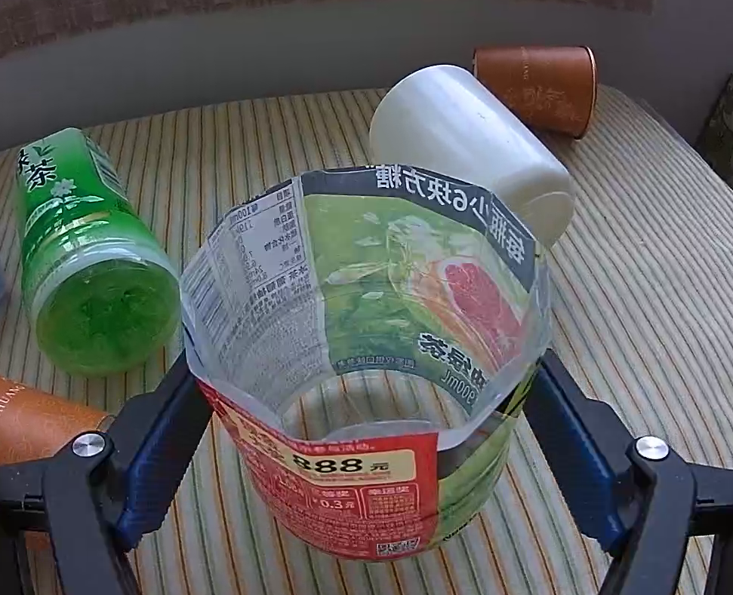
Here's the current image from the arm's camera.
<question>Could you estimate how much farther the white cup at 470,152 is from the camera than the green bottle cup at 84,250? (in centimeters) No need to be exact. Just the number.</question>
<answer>5</answer>
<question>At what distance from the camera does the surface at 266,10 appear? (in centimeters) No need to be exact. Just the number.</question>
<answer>30</answer>
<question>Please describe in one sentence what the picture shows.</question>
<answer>A gripper is positioned around an open plastic container cut from a labelled drink bottle, with other cylindrical containers lying on a striped surface.</answer>
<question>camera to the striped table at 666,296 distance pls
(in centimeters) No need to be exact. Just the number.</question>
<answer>23</answer>
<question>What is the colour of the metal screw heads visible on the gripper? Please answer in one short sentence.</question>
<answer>The screw heads are silver.</answer>
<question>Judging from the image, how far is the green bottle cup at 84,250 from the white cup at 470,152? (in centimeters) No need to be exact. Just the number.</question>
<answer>16</answer>
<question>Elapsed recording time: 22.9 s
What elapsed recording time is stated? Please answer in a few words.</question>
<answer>22.9 seconds</answer>
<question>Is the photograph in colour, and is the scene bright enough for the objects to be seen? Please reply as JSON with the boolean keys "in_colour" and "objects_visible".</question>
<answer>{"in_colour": true, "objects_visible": true}</answer>
